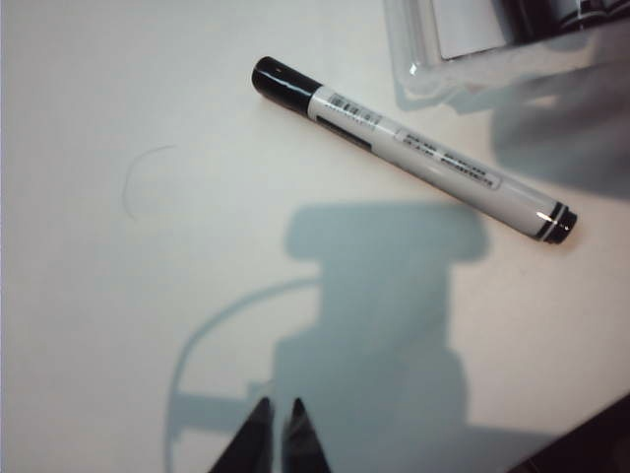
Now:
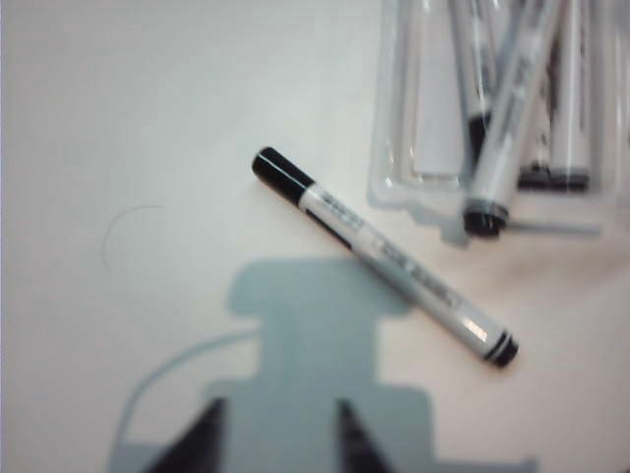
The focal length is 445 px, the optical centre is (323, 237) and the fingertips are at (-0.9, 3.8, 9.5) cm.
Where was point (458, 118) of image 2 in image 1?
out of view
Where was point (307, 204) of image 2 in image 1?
[317, 111]
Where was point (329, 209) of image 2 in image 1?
[341, 112]
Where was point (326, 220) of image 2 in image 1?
[340, 123]
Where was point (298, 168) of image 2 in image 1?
[302, 74]
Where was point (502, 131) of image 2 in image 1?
out of view
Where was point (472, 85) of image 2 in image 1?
out of view
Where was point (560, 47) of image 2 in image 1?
out of view
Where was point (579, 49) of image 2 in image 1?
out of view
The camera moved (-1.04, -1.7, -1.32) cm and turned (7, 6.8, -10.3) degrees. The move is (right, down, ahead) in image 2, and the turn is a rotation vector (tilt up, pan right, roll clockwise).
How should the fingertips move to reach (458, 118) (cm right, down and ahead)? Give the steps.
Match in image 1: out of view, so can't triangulate
Estimated depth: about 21.1 cm
Right of the camera = (x - centre x) * depth / focal length = (458 - 323) * 21.1 / 445 = 6.4 cm
Down from the camera = (y - centre y) * depth / focal length = (118 - 237) * 21.1 / 445 = -5.6 cm
Offset = (right, down, depth) - fingertips = (6.4, -5.6, 21.1) - (-0.9, 3.8, 9.5) = (7.3, -9.4, 11.6) cm
Between the fingers? no
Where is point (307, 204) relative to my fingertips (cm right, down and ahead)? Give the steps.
Match in image 1: (317, 111)
Lens distortion: small
With the camera's turn undone = (317, 111) rotated by (-7, -6.8, 10.3) degrees = (282, 164)
Shift in y = 164 - 204 = -40 px
Pixels from centre = 164 - 237 = -73 px
Depth = (focal length * move down - pixels from centre * move ahead) / shift = (445 * (-1.7) - (-73) * (-1.32)) / (-40) = (-756.5 - 96.36) / (-40) = -852.86 / (-40) = 21.3 cm
Right of the camera = (x - centre x) * depth / focal length = (307 - 323) * 21.3 / 445 = -0.8 cm
Down from the camera = (y - centre y) * depth / focal length = (204 - 237) * 21.3 / 445 = -1.6 cm
Offset = (right, down, depth) - fingertips = (-0.8, -1.6, 21.3) - (-0.9, 3.8, 9.5) = (0.1, -5.4, 11.8) cm
Between the fingers? no
